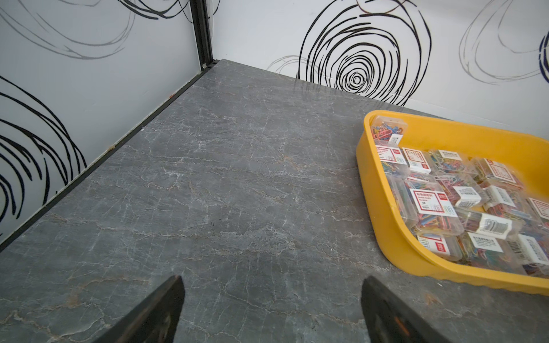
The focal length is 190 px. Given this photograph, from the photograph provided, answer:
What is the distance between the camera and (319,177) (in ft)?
1.05

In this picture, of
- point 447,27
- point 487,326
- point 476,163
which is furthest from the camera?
point 447,27

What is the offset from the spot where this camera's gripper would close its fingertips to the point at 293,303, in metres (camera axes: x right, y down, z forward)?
(0.023, 0.083, 0.114)

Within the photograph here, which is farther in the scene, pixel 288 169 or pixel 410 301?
pixel 288 169

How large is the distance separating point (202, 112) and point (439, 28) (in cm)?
53.9

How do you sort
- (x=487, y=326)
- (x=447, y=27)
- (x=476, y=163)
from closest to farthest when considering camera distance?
(x=487, y=326)
(x=476, y=163)
(x=447, y=27)

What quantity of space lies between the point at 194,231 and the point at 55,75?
0.29 m

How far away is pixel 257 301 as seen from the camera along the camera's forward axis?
0.679 feet

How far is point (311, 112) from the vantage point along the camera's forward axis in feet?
1.42

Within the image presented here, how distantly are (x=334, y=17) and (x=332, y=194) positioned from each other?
1.352ft

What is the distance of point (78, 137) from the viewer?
31.6 centimetres

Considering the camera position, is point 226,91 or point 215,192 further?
point 226,91

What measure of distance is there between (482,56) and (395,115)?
0.31 metres

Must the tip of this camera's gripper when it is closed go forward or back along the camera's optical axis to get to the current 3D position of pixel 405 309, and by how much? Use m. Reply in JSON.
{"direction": "back", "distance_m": 0.026}

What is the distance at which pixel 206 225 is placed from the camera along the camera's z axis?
250 millimetres

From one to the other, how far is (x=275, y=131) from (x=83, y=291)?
1.088ft

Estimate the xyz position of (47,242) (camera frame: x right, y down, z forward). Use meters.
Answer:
(-0.257, 0.073, 0.218)

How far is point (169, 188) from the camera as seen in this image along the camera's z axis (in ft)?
0.91

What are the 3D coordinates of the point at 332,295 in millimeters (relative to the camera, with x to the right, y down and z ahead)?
(69, 130, 218)

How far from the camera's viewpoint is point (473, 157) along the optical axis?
364 mm

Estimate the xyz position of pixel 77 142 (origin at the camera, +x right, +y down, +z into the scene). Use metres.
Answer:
(-0.322, -0.048, 0.316)

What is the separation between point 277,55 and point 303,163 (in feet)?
1.18

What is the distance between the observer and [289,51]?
525 millimetres

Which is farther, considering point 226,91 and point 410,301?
point 226,91

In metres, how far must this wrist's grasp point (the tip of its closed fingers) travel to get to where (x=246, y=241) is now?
0.15

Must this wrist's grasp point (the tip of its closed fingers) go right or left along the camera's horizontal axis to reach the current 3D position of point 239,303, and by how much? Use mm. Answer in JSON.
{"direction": "left", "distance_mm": 36}

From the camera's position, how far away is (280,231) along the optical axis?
0.844ft
